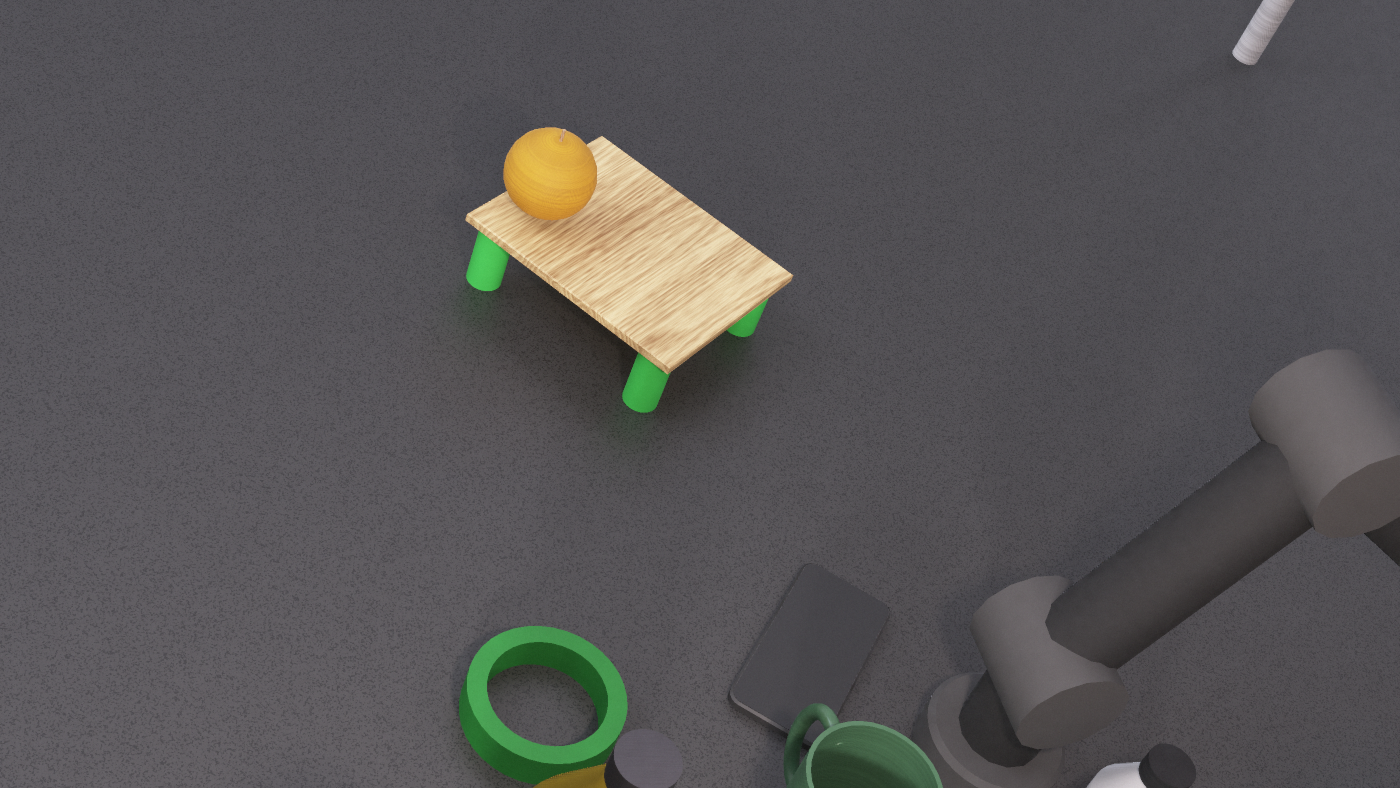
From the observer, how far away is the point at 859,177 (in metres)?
1.660

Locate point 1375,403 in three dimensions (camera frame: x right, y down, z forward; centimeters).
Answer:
(37.4, 0.5, 104.6)

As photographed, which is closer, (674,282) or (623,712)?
(623,712)

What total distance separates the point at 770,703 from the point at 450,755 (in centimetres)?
21.4

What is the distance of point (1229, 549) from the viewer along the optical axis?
108.4 centimetres

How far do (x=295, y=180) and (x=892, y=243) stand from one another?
1.649 feet

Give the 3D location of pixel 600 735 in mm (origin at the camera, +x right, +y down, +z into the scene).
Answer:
(-60, 207, 1142)

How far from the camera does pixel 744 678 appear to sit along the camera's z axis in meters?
1.226

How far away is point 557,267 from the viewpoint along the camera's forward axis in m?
1.368

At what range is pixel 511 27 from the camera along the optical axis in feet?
5.448

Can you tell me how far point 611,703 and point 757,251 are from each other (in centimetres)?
42.7

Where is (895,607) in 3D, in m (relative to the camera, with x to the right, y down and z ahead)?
(0.137, 0.149, 1.319)

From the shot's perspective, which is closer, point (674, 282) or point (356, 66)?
point (674, 282)

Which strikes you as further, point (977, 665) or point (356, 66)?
point (356, 66)

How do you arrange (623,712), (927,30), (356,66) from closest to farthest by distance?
1. (623,712)
2. (356,66)
3. (927,30)

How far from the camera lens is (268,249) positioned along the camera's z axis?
1.380 m

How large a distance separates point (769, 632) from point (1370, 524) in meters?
0.393

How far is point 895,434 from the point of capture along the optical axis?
56.81 inches

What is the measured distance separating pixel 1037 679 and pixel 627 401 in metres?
0.391

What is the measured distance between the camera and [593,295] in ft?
4.457

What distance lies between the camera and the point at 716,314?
138.4 cm

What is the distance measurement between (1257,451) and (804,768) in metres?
0.316

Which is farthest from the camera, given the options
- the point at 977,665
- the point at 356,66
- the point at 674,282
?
the point at 356,66
